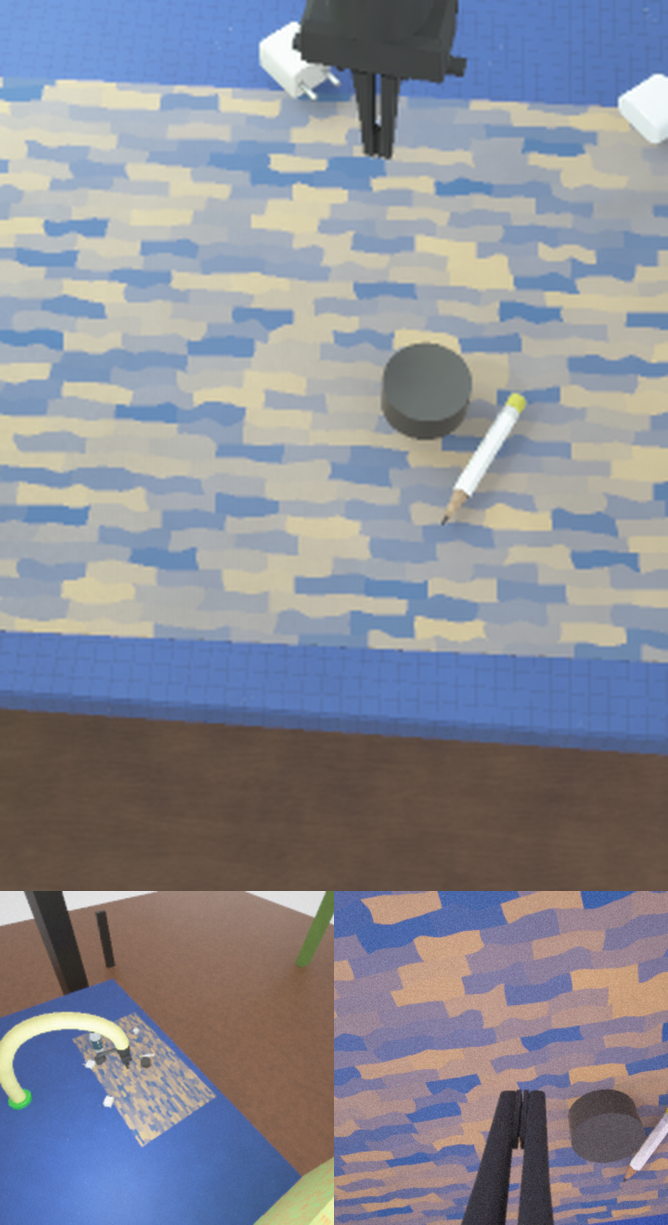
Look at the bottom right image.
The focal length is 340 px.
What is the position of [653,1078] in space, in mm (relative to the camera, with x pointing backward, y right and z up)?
(-231, 108, -15)

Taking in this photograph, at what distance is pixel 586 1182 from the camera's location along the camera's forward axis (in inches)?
12.01

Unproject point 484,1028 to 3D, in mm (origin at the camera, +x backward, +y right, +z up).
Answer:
(-217, -9, 18)

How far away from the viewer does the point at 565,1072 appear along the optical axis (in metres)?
0.233

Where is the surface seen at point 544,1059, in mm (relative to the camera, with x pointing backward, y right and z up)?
(-227, 30, -1)

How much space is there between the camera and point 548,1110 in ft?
0.836

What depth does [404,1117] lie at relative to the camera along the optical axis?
0.877 feet

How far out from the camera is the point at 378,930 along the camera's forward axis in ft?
0.612

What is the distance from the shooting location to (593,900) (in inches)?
6.62

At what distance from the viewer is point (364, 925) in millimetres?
186

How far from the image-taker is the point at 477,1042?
0.223 metres

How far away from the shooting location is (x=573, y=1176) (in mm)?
300
